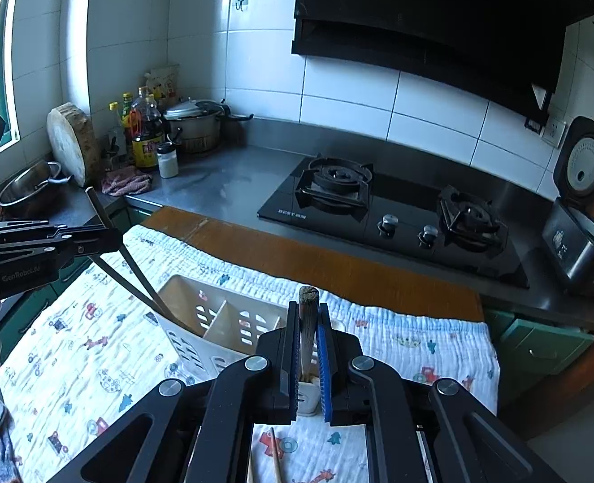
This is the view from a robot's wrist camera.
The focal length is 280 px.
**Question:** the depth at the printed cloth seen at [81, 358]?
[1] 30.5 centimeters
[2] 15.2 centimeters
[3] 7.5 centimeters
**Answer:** 1

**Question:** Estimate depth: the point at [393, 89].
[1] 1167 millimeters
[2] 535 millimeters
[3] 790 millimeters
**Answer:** 3

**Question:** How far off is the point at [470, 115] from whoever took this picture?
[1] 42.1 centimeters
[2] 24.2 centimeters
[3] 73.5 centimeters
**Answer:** 3

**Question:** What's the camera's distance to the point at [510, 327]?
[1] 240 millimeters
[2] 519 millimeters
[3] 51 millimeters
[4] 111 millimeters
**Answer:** 2

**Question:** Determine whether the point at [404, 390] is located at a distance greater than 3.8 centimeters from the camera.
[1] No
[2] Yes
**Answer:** 2

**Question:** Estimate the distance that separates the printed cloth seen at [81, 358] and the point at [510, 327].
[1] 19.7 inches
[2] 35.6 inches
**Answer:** 2

